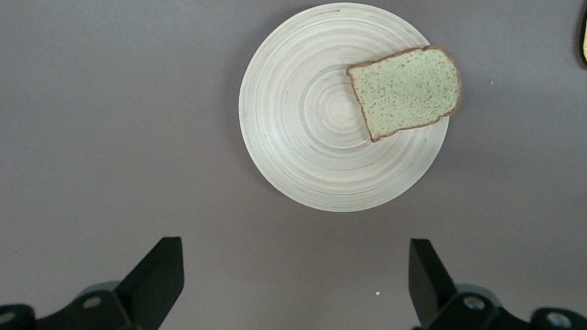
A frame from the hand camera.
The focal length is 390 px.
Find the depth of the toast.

53.8 cm

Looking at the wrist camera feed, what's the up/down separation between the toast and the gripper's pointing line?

6.5 cm up

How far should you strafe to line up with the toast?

13.2 cm right

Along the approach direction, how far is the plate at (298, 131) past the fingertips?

41.0 cm

